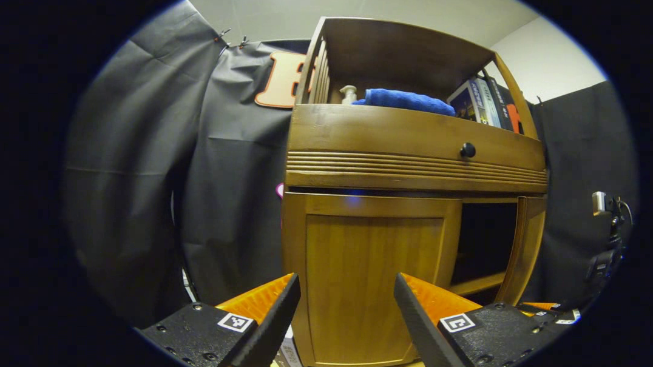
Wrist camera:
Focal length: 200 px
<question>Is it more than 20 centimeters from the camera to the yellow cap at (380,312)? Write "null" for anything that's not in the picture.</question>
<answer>null</answer>
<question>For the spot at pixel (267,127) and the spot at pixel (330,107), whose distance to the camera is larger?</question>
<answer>spot at pixel (267,127)</answer>
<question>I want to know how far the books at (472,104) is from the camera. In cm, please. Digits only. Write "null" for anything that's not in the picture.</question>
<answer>37.8</answer>
